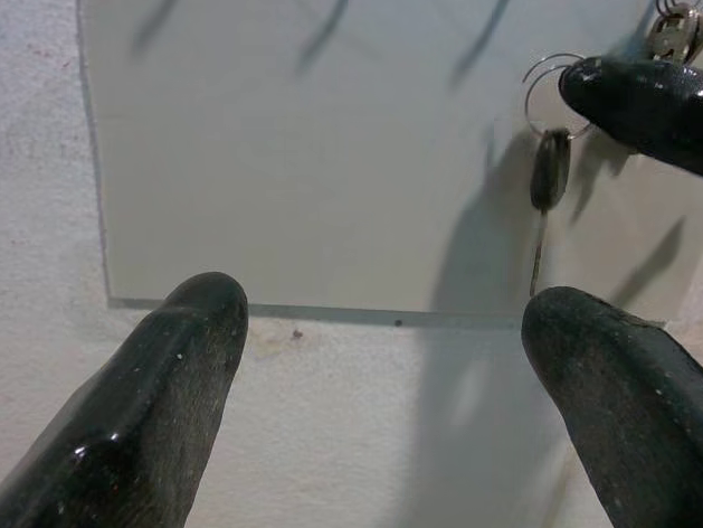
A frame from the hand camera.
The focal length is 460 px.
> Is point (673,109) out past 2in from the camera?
Yep.
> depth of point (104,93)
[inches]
The camera is separated from point (104,93) by 7.4in.
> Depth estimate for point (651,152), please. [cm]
From the viewpoint of this photo, point (651,152) is 15.9cm away.
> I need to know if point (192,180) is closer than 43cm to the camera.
Yep.
